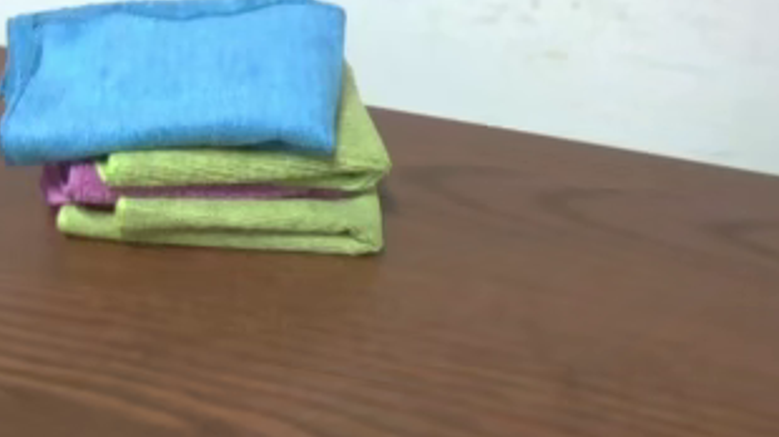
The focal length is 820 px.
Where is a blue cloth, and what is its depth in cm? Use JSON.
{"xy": [197, 71], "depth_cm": 40.8}
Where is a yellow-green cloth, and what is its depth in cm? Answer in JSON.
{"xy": [275, 224], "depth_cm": 42.7}
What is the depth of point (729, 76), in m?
0.598
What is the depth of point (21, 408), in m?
0.327
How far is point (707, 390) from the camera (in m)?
0.393
